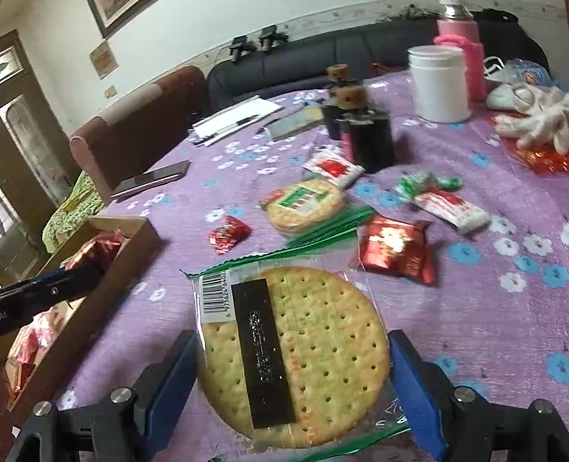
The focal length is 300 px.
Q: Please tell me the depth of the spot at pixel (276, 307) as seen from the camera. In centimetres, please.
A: Roughly 11.5 cm from the viewpoint.
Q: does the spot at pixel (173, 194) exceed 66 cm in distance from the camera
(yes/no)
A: No.
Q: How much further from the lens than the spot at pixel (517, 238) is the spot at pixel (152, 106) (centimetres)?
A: by 127.0 cm
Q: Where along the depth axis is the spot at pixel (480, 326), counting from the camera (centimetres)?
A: 15.2 cm or so.
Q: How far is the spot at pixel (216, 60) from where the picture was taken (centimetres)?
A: Looks like 171.1 cm.
